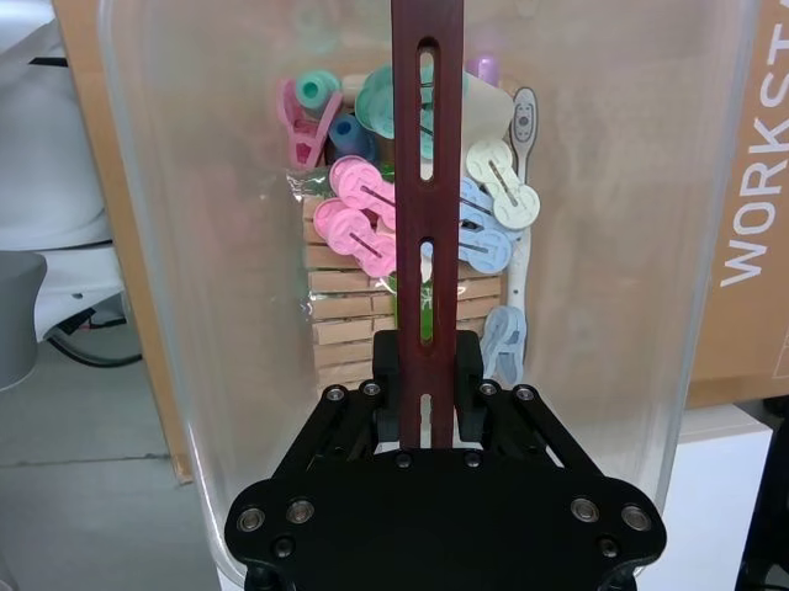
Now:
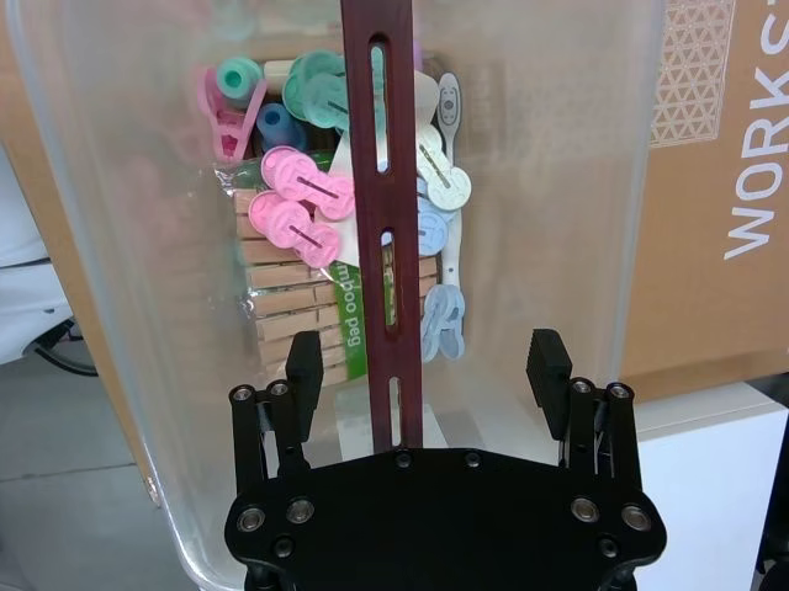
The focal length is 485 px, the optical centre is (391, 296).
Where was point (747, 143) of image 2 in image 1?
[745, 183]
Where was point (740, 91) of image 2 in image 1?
[741, 137]
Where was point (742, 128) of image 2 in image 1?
[742, 170]
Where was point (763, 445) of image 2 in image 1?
[749, 462]
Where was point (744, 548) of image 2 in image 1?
[727, 563]
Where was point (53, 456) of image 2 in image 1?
[51, 445]
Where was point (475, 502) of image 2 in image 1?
on the gripper
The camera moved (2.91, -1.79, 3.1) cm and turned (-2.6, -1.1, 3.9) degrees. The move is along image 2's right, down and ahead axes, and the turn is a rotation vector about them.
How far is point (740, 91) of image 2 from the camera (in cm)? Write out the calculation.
Same point in image 1: (741, 137)
Lens distortion: small
Corrected for the turn = (741, 137) rotated by (2.6, 1.1, -3.9) degrees = (749, 85)
Shift in x = 749 - 740 = 9 px, too small to triangulate
Depth by eye ~ 33.3 cm
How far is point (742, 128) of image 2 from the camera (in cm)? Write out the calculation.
Same point in image 1: (742, 170)
Lens distortion: small
Corrected for the turn = (742, 170) rotated by (2.6, 1.1, -3.9) degrees = (751, 120)
Shift in x = 751 - 742 = 9 px, too small to triangulate
Depth by eye ~ 34.3 cm
